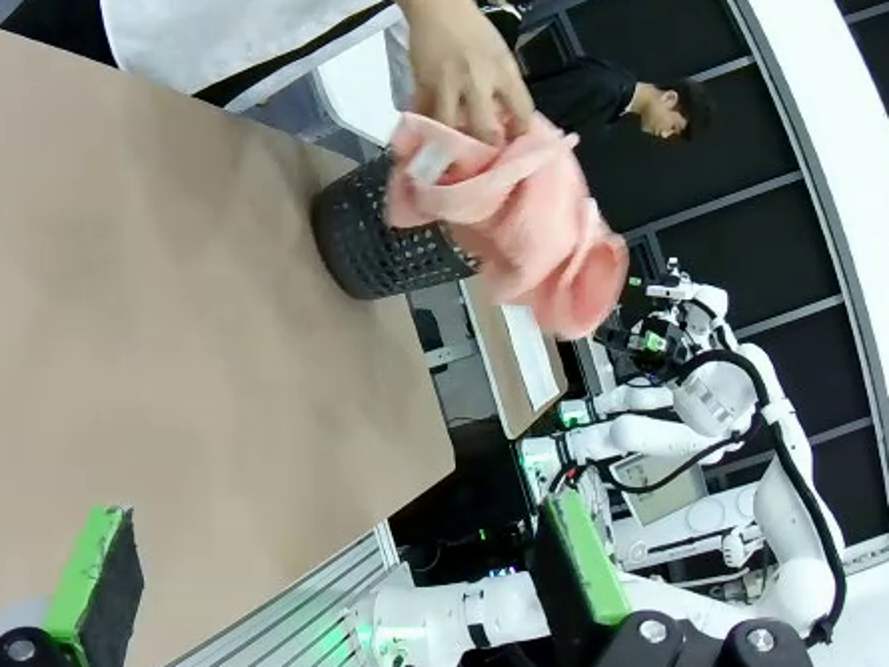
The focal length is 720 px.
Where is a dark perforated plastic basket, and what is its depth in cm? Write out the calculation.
Location: (374, 260)
Edges: (335, 182), (416, 288)
Span in pixels = √((416 − 335)² + (288 − 182)²) = 133 px
True span ≈ 19.7 cm
Distance = focal length × true span / span in pixels = 720 × 19.7 / 133 = 106.6 cm
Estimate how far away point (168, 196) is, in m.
0.77
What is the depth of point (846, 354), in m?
3.75
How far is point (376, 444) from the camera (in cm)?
102.9
